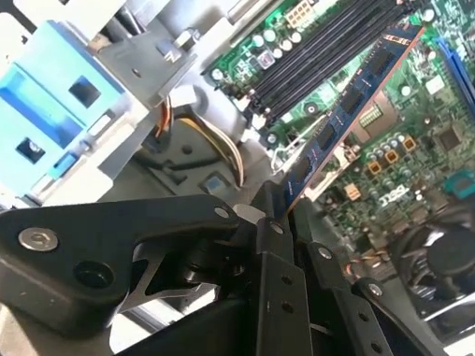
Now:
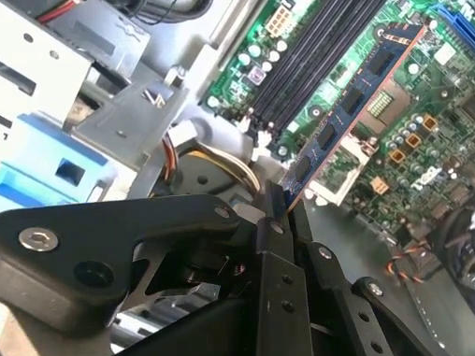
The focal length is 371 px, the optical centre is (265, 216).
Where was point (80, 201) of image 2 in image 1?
[85, 125]
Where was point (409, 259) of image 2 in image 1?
[363, 267]
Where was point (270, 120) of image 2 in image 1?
[268, 105]
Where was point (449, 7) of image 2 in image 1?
[447, 43]
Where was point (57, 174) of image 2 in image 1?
[70, 90]
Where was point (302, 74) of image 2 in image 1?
[308, 69]
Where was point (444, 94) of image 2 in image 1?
[427, 121]
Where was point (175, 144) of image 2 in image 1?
[173, 105]
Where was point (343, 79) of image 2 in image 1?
[342, 84]
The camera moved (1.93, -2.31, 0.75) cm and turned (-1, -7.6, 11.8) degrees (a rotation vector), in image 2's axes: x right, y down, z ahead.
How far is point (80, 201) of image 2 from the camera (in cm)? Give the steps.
Match in image 1: (85, 125)
Lens distortion: small
Without the rotation = (85, 125) rotated by (1, 7.6, -11.8) degrees = (127, 155)
Parallax in x = 127 - 80 = 47 px
Pixels from centre = 127 - 265 = -138 px
Depth = (focal length · move right - pixels from centre · move ahead) / parallax = (371 · 1.93 - (-138) · 0.75) / 47 = (716.03 - (-103.5)) / 47 = 819.53 / 47 = 17.4 cm
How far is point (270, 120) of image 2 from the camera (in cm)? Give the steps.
Match in image 1: (268, 105)
Lens distortion: small
Without the rotation = (268, 105) rotated by (1, 7.6, -11.8) degrees = (294, 94)
Parallax in y = 94 - 120 = -26 px
Pixels from centre = 94 - 216 = -122 px
Depth = (focal length · move down - pixels from centre · move ahead) / parallax = (371 · (-2.31) - (-122) · 0.75) / (-26) = (-857.01 - (-91.5)) / (-26) = -765.51 / (-26) = 29.4 cm
